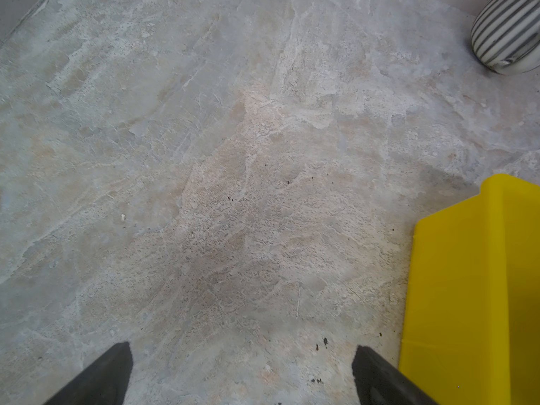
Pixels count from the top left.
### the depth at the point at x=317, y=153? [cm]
23.7

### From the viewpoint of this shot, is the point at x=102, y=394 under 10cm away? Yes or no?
yes

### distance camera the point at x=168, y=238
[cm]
17.9

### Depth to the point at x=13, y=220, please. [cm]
15.6

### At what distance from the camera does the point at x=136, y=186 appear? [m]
0.185

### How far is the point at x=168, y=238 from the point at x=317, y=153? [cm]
15.4

